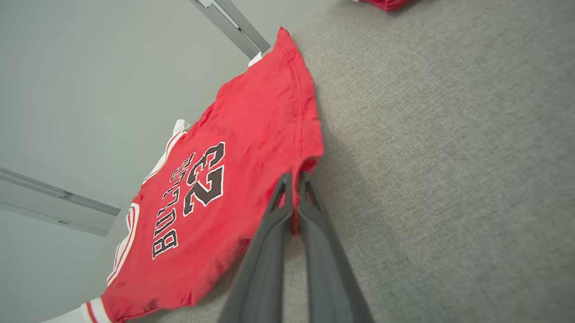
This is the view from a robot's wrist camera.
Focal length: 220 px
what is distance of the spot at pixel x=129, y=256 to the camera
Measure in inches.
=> about 13.1 inches
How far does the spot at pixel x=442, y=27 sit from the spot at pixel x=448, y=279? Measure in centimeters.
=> about 16.8 centimeters
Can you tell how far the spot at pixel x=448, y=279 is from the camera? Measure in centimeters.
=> about 10.2 centimeters
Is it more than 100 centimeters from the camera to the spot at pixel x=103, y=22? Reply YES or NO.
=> NO
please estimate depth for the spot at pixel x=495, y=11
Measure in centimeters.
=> about 13.5 centimeters
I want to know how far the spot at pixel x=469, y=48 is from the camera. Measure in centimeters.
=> about 13.7 centimeters
